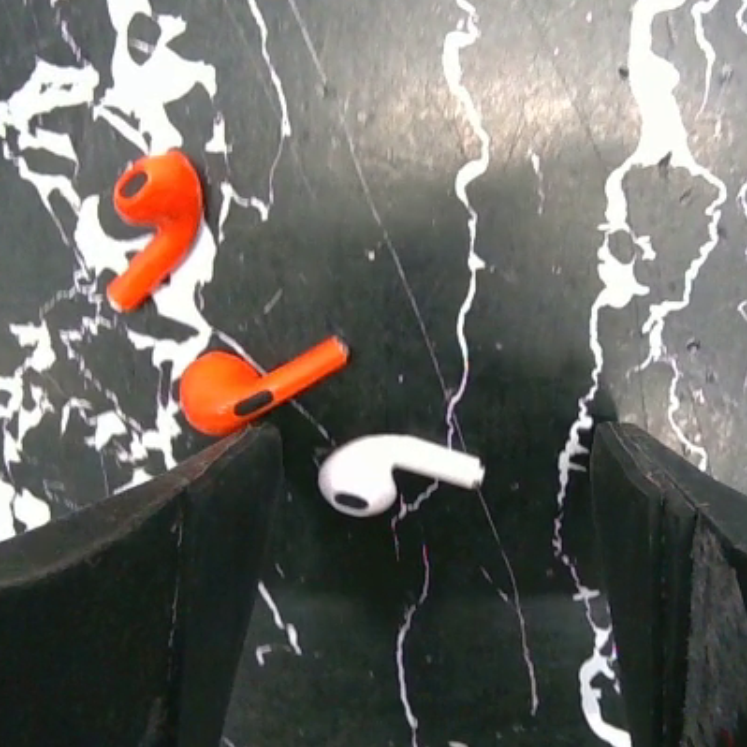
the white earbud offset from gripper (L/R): 1.6 cm to the left
